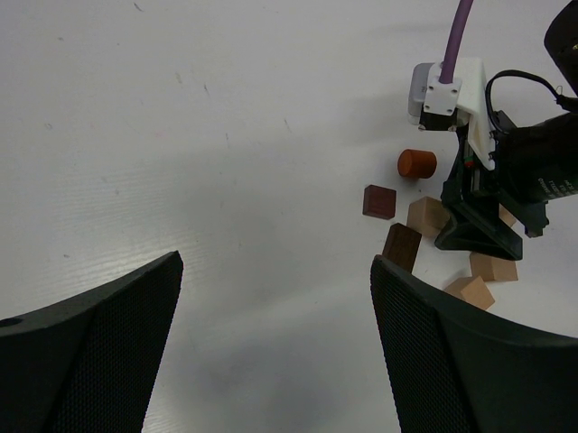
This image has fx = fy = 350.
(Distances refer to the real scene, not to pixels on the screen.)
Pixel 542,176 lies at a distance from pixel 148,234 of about 307 millimeters.
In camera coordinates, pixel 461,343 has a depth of 70 millimeters.
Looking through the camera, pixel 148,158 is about 317 millimeters away.
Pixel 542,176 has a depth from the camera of 247 millimeters.
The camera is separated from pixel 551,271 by 405 millimeters.
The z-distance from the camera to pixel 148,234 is 301 millimeters.
